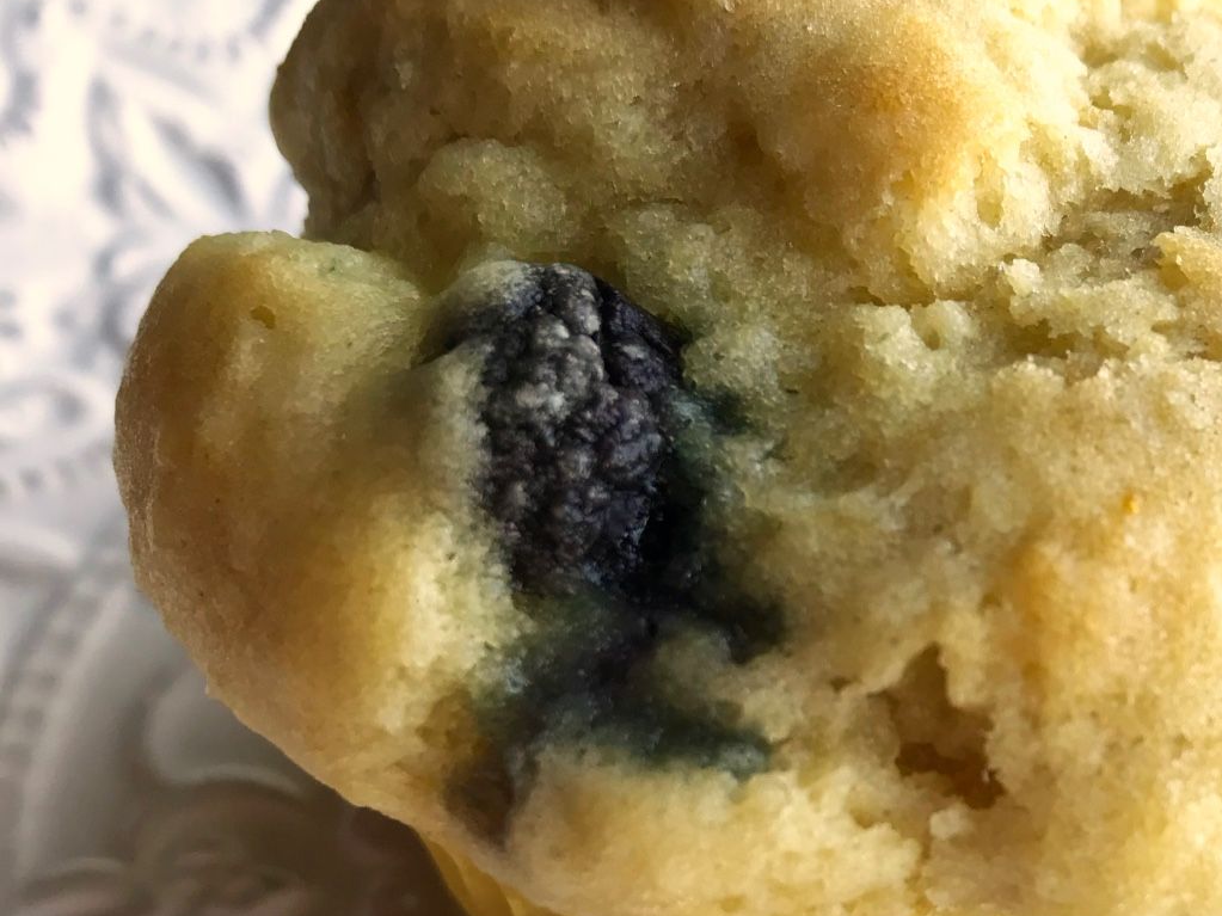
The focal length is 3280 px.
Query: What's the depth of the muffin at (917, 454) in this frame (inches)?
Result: Roughly 6.3 in from the viewpoint.
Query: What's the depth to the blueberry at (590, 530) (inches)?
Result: Its depth is about 6.2 in.
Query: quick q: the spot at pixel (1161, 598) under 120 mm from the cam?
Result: No
